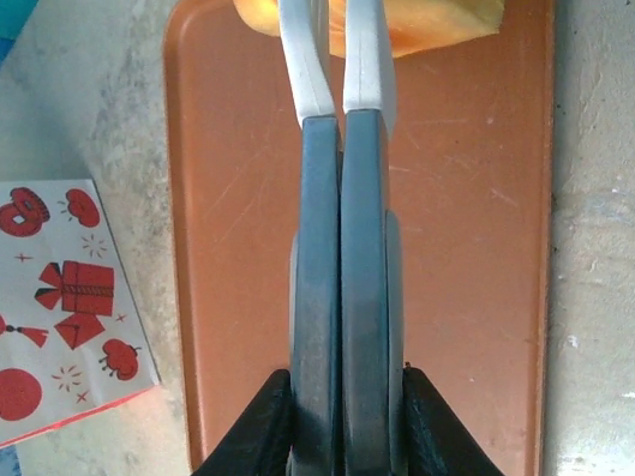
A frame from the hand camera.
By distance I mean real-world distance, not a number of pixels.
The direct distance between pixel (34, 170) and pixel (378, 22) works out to 58.6 cm.
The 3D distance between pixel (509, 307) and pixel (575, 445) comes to 6.5 cm.
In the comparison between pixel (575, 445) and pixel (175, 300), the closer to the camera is pixel (575, 445).
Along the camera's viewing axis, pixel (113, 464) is 51.7 cm out.
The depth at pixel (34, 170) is 57.1 cm.
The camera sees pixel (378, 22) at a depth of 10.1 cm.
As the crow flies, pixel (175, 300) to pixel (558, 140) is 29.1 cm.
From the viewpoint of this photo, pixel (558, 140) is 18.8 cm away.
